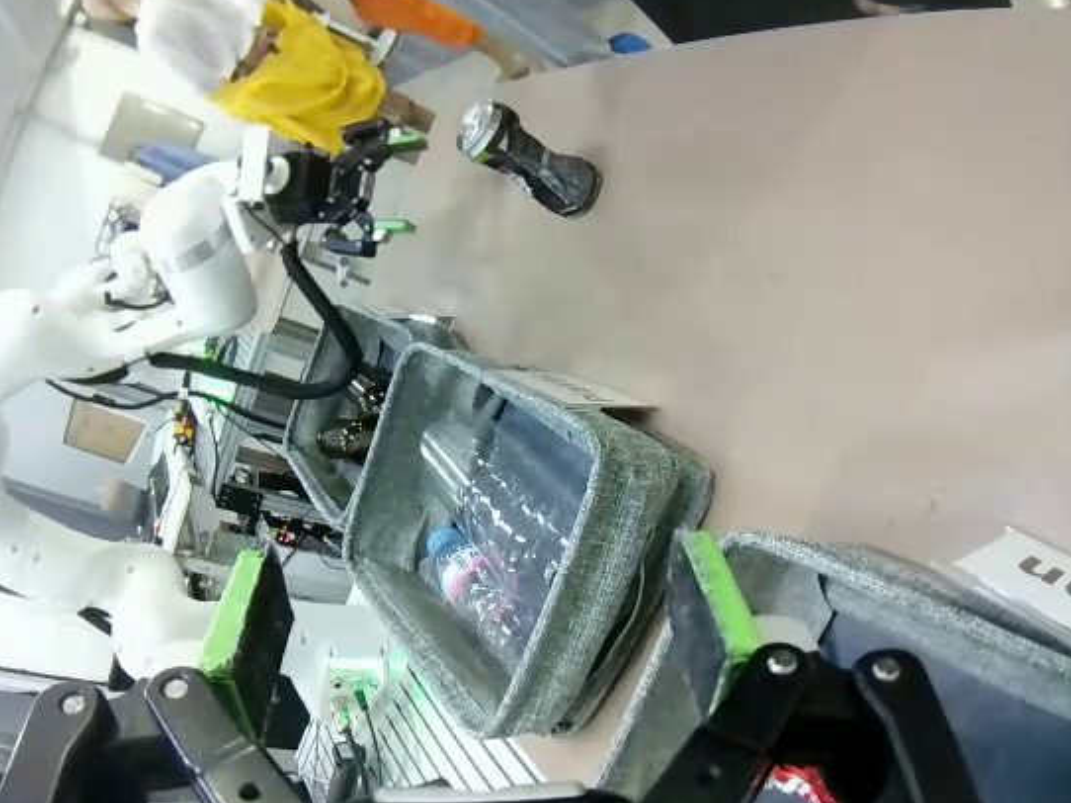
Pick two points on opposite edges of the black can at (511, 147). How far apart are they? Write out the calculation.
True span ≈ 13.9 cm
Edge pixels: (465, 117), (593, 200)
Span in pixels = √((593 - 465)² + (200 - 117)²) = 153 px
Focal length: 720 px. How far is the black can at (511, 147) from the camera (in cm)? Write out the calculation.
Distance = focal length × true span / span in pixels = 720 × 13.9 / 153 = 65.4 cm
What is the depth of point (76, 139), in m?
4.58
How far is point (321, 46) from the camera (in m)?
2.36
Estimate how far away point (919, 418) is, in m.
0.33
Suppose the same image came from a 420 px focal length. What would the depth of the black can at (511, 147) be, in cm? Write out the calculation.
Distance = focal length × true span / span in pixels = 420 × 13.9 / 153 = 38.2 cm
